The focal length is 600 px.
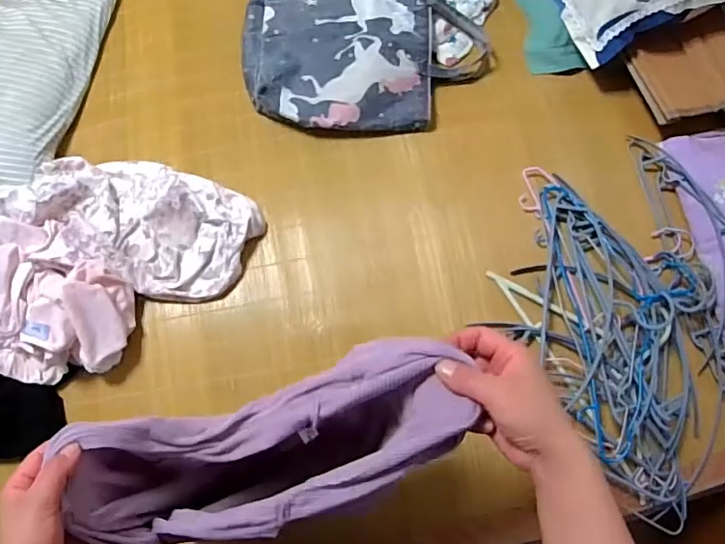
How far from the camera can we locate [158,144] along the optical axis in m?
0.870

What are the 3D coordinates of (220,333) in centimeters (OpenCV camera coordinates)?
(-19.3, 8.3, 79.3)

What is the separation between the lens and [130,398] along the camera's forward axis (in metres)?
0.754

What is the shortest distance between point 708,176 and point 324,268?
631mm

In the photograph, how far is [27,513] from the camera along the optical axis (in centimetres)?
32.5

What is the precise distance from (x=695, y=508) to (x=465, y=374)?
0.900 m

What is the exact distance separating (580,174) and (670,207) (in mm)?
159

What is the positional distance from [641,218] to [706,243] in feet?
0.374

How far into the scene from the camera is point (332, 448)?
54.6 cm

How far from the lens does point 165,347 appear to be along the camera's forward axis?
30.75 inches

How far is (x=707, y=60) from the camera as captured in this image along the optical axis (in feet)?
2.863

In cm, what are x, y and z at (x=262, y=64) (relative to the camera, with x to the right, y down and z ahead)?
(-14.9, -32.0, 86.8)

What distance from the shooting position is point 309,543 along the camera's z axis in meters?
0.728

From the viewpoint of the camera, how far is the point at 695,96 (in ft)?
2.850

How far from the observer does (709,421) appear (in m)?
0.761

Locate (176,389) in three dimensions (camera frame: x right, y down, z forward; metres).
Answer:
(-0.249, 0.157, 0.761)
